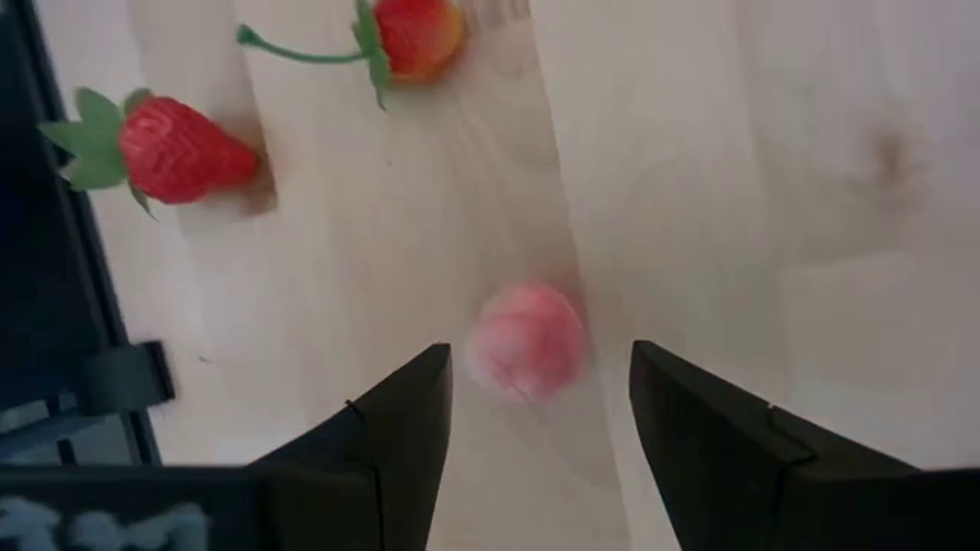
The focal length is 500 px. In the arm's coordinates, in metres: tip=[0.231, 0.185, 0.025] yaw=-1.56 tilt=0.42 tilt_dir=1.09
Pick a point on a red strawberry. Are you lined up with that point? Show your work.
Red strawberry: pixel (186, 158)
Spot straight below the gripper: (555, 346)
Offset right in the picture ≈ -0.113 m
Offset up in the picture ≈ 0.047 m
Picture right, in the arm's axes = (cos(yaw), sin(yaw)) = (cos(-1.56), sin(-1.56)) = (0.011, -1.000)
Picture up, in the arm's axes = (-sin(yaw), cos(yaw)) = (1.000, 0.011)
Move = offset right × picture right + offset up × picture up = -0.113 × (0.011, -1.000) + 0.047 × (1.000, 0.011) = (0.046, 0.114) m
Goal = tip + move = (0.231, 0.185) + (0.046, 0.114) = (0.277, 0.299) m
Length of the move = √(0.046² + 0.114²) = 0.123 m
Lined up (within 0.02 m)? 0.123 ≥ 0.02, so no
